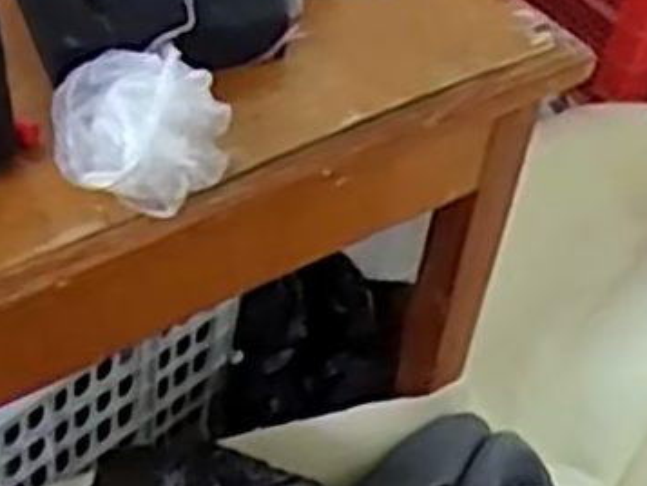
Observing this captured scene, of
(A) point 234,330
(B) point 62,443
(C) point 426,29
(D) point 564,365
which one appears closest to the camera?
(C) point 426,29

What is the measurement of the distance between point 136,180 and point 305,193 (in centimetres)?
11.3

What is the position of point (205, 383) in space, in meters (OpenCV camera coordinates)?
(-0.118, 0.140, 1.186)

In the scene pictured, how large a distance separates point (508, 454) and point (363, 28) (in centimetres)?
43.5

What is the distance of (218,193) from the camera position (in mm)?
676

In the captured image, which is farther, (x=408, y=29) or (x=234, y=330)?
(x=234, y=330)

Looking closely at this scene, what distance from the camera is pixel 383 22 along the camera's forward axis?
814 mm

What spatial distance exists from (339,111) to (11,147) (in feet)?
0.64

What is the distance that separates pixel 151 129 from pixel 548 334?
0.82 meters

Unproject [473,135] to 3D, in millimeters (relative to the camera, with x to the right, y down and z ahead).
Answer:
(100, -72, 813)

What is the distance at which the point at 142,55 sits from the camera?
673 mm

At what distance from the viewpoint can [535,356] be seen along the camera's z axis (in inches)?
53.29

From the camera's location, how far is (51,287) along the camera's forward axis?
0.63 metres

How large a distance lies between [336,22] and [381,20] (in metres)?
0.03

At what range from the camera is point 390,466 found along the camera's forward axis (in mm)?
1019

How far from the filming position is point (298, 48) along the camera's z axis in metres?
0.77

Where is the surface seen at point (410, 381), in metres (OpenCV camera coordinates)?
(0.075, 0.120, 1.041)

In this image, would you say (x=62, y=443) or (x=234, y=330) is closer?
(x=62, y=443)

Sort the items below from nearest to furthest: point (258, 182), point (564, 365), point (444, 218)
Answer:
point (258, 182) → point (444, 218) → point (564, 365)

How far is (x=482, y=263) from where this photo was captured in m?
0.95

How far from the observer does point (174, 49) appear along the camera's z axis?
685 millimetres

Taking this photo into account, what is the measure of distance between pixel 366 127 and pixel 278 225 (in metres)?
0.08

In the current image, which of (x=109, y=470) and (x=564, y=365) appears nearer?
(x=109, y=470)
